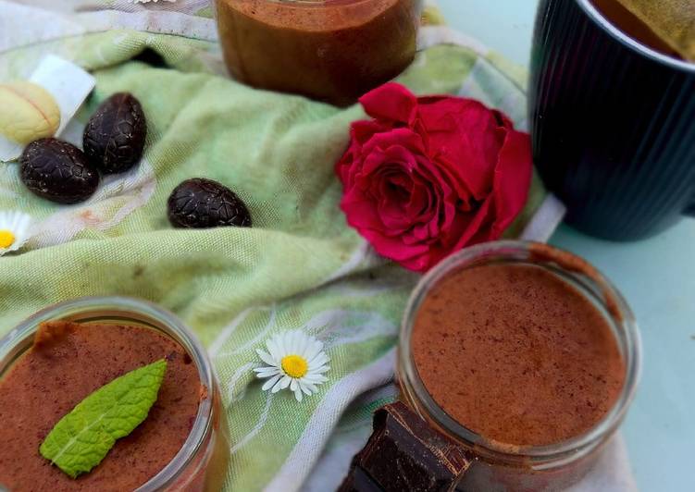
| the mint leaf @ (103, 420) tip-to-tip length (cm) | 4.4 |
| breadth of the red rose (cm) | 6.7 |
| grip width for the chocolate mousse @ (517, 354) (cm) | 7.2 |
| width of the dark chocolate egg @ (206, 205) (cm) | 1.7 |
| length of the dark chocolate egg @ (206, 205) (cm) | 2.8 |
